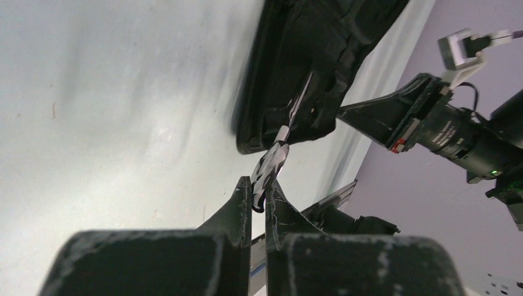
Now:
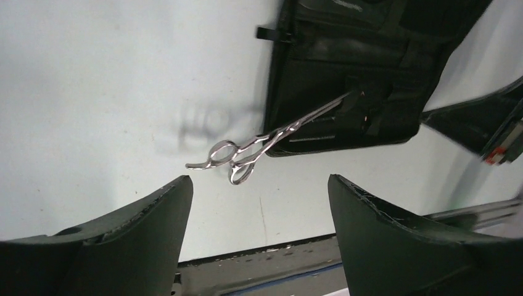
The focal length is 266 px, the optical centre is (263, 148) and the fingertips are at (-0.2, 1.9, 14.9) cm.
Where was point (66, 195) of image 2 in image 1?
out of view
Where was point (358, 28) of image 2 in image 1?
[331, 11]
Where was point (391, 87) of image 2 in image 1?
[334, 80]
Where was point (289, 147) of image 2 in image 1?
[265, 141]
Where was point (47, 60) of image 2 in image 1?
out of view
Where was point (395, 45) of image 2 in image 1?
[343, 37]
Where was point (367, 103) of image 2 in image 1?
[316, 94]
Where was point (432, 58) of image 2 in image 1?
[354, 57]
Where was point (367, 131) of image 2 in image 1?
[313, 123]
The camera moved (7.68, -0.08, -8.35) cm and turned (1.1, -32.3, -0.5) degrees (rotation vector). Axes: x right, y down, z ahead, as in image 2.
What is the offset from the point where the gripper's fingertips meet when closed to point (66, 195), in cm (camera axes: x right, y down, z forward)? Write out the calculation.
Match in image 1: out of view, so can't triangulate
Estimated depth ~ 19.9 cm
Right of the camera ~ -14.9 cm
Down from the camera ~ 3.6 cm
Offset = (right, down, depth) - fingertips = (-14.9, 3.6, 19.9) - (-0.2, 1.9, 14.9) = (-14.7, 1.7, 5.0) cm
Would closing now pinch that exact spot? no
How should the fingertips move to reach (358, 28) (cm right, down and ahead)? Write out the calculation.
Match in image 1: (331, 11)
Lens distortion: small
Corrected for the turn = (331, 11) rotated by (-1.1, 32.3, 0.5) degrees = (544, -35)
Disparity in x = 544 - 358 = 186 px
Pixels from centre = 544 - 263 = 281 px
Depth = (focal length * move right - pixels from centre * move ahead) / disparity = (266 * 7.68 - 281 * (-8.35)) / 186 = (2042.88 - (-2346.35)) / 186 = 4389.23 / 186 = 23.6 cm
Right of the camera = (x - centre x) * depth / focal length = (358 - 263) * 23.6 / 266 = 8.4 cm
Down from the camera = (y - centre y) * depth / focal length = (28 - 148) * 23.6 / 266 = -10.6 cm
Offset = (right, down, depth) - fingertips = (8.4, -10.6, 23.6) - (-0.2, 1.9, 14.9) = (8.6, -12.5, 8.7) cm
Would closing now pinch that exact spot? no
